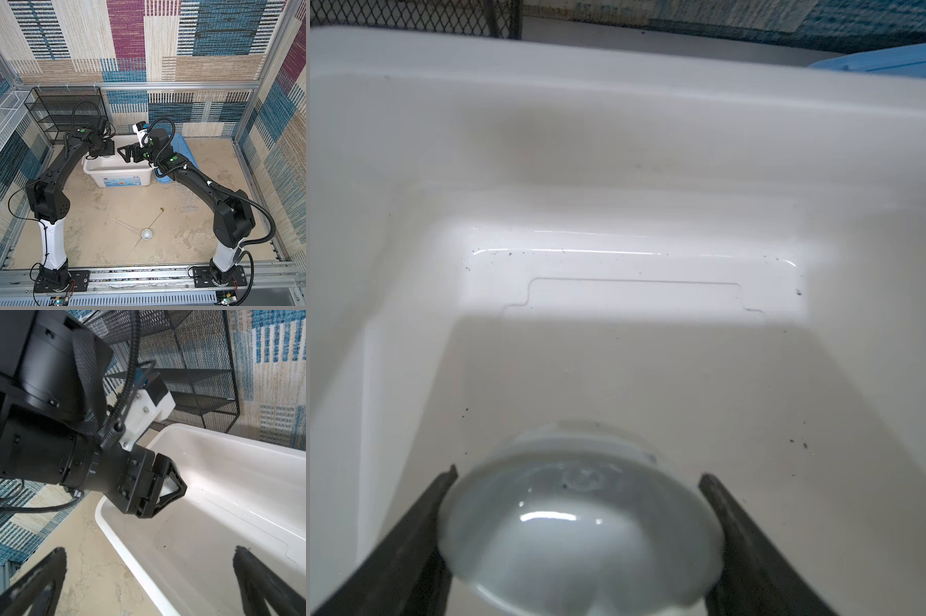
Input: quick check: pixel (727, 518) or pixel (839, 367) closer to cam? Reply in plain English.
Output: The closer one is pixel (727, 518).
Input: quick check: pixel (810, 189) or pixel (770, 557) closer to cam? Reply in plain English.
Output: The closer one is pixel (770, 557).
Input: quick check: pixel (534, 291) or pixel (436, 140) closer to cam? Reply in plain English.
Output: The closer one is pixel (436, 140).
Input: From this vantage point, how far off is pixel (705, 104)? Reply in plain English.
Output: I'd say 4.4 inches.
Input: How far is pixel (436, 140) to pixel (705, 104)? Reply in plain English.
Output: 3.7 inches
Input: how far apart pixel (770, 557) and pixel (810, 189)
Reply in plain English.
Output: It comes to 6.2 inches.
Input: How far does pixel (839, 367) sit from pixel (727, 518)? Reply in plain English.
Output: ~8.6 inches
